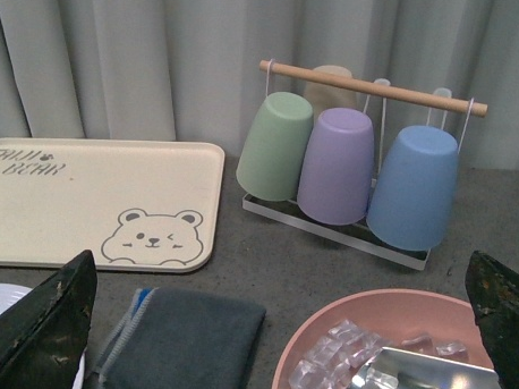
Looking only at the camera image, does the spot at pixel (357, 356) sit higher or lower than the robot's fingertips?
The spot at pixel (357, 356) is lower in the camera image.

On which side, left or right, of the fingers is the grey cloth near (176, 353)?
Left, judging by the image.

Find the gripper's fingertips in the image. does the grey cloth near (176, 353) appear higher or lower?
The grey cloth near (176, 353) is lower in the image.

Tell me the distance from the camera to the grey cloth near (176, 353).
Depth: 38.1 cm.

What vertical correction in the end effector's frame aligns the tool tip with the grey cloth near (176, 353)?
The gripper should go 26.2 cm down.

